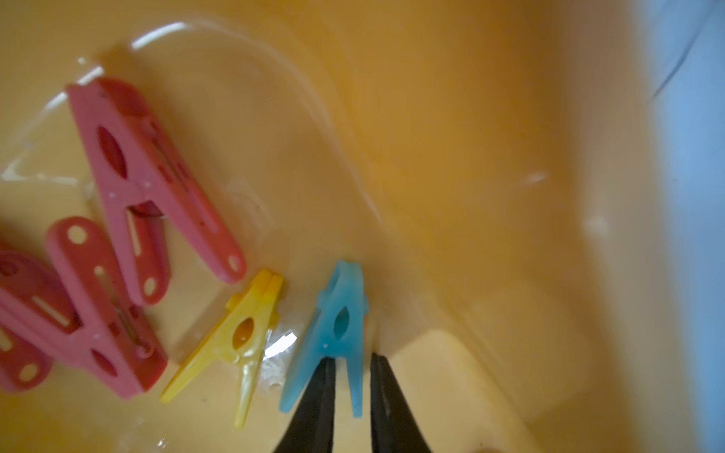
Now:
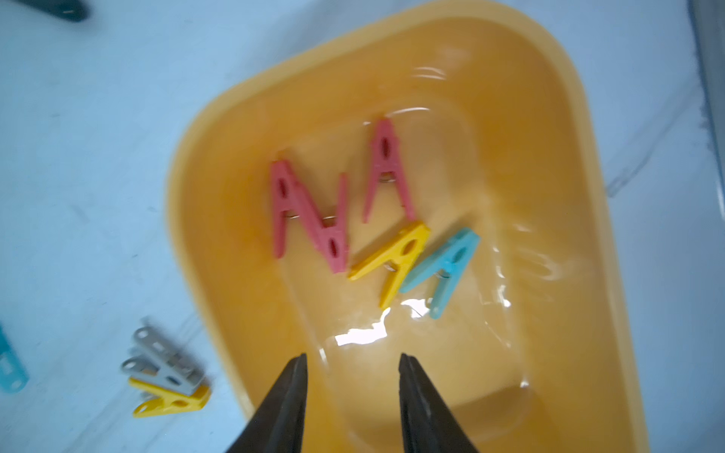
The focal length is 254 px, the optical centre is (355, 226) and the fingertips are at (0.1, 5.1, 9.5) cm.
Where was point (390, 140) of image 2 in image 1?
[115, 133]
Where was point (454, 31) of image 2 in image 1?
out of view
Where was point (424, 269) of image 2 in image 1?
[293, 366]
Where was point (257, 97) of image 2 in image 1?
out of view
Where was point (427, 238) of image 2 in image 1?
[274, 305]
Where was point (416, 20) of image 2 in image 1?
out of view
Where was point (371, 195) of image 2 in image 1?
[136, 248]
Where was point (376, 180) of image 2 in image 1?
[126, 222]
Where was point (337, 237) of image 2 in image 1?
[99, 346]
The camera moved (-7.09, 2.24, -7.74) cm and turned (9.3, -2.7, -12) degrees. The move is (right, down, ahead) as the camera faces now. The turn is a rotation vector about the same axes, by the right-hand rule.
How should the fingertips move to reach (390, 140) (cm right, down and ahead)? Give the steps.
In image 1: (115, 133)
Lens distortion: small
With the camera's turn undone = (115, 133) rotated by (-9.3, 2.7, 12) degrees = (167, 138)
Parallax in x = 167 - 390 = -223 px
Pixels from centre = 167 - 355 = -188 px
Depth = (focal length * move right - pixels from centre * move ahead) / parallax = (254 * (-7.09) - (-188) * (-7.74)) / (-223) = (-1800.86 - 1455.12) / (-223) = -3255.98 / (-223) = 14.6 cm
Right of the camera ~ 2.0 cm
Down from the camera ~ -4.6 cm
Offset = (right, down, depth) - fingertips = (2.0, -4.6, 14.6) - (0.1, 5.1, 9.5) = (1.9, -9.7, 5.1) cm
Between the fingers? no
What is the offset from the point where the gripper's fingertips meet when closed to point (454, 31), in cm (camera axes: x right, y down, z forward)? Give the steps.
In image 1: out of view, so can't triangulate
Depth by eye ~ 9.2 cm
Right of the camera ~ 3.6 cm
Down from the camera ~ -6.6 cm
Offset = (right, down, depth) - fingertips = (3.6, -6.6, 9.2) - (0.1, 5.1, 9.5) = (3.5, -11.7, -0.3) cm
Between the fingers? no
